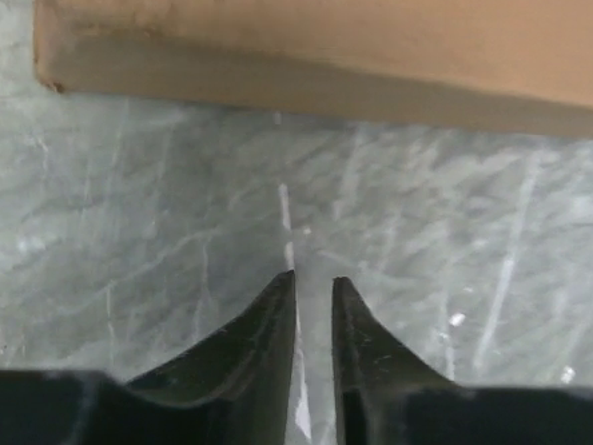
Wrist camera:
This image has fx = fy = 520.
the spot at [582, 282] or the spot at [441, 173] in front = spot at [441, 173]
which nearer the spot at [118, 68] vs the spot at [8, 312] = spot at [118, 68]
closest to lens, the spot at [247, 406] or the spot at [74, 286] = spot at [247, 406]
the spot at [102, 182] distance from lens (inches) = 6.7
